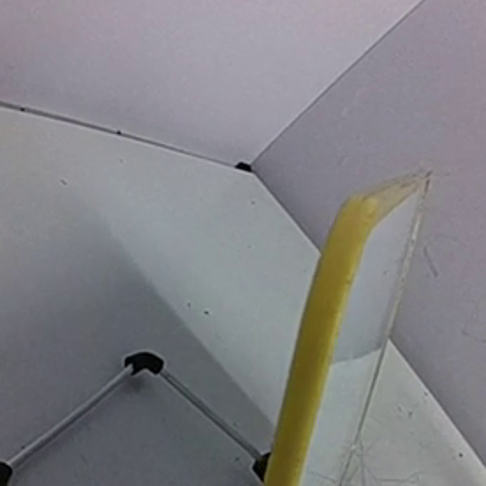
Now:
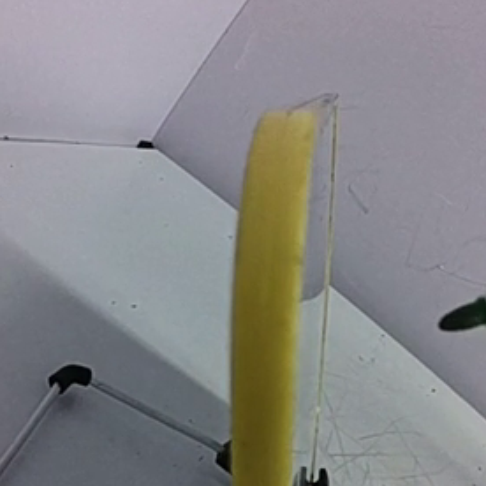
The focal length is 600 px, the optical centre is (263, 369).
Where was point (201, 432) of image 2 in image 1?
[243, 436]
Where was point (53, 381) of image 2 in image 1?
[129, 362]
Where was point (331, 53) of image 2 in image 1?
[434, 119]
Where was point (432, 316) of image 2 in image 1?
[475, 385]
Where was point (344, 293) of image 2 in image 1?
[399, 347]
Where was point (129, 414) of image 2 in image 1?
[184, 405]
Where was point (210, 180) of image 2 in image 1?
[297, 213]
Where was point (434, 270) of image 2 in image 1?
out of view
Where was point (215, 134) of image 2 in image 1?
[311, 172]
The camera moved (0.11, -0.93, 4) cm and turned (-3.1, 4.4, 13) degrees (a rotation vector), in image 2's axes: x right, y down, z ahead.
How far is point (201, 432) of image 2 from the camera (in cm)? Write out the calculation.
Match in image 1: (243, 436)
Lens distortion: small
With the camera's turn undone = (243, 436) rotated by (3.1, -4.4, -13) degrees = (209, 412)
Shift in y = 412 - 432 = -20 px
Pixels from centre = 412 - 369 = 43 px
Depth = (focal length × move down - pixels from centre × move ahead) / shift = (600 × (-0.93) - 43 × 4) / (-20) = (-558 - 172) / (-20) = -730 / (-20) = 36.5 cm
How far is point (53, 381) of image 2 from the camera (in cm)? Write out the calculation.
Match in image 1: (129, 362)
Lens distortion: too large to triangulate
Depth by eye ≈ 31.0 cm
